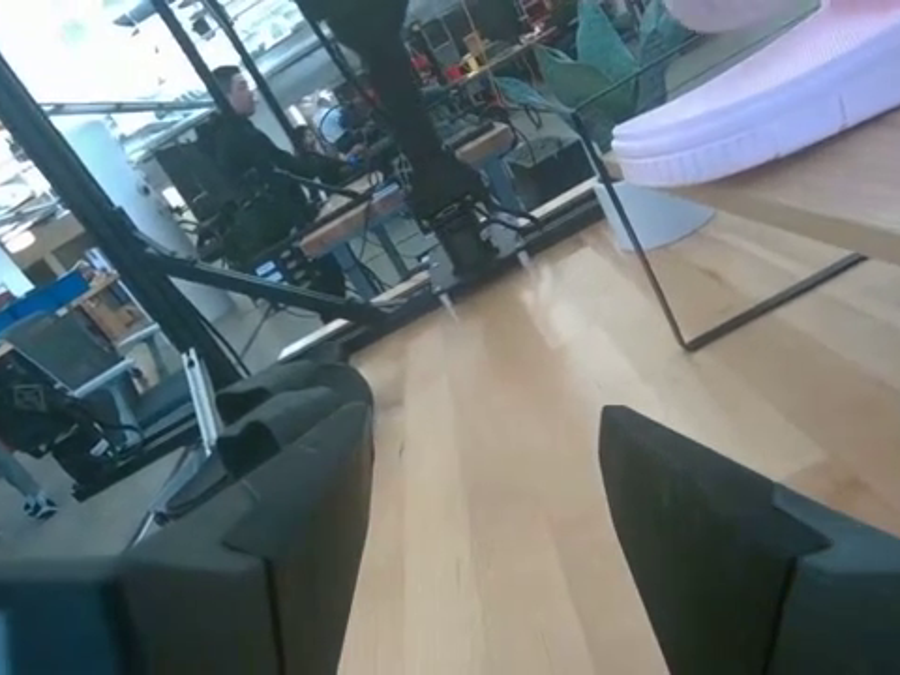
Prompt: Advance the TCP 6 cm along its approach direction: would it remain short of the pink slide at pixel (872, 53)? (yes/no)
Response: yes

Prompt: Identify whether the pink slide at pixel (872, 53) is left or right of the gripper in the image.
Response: right

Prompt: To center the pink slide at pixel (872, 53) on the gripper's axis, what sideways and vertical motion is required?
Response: right 13.6 cm, then up 7.3 cm

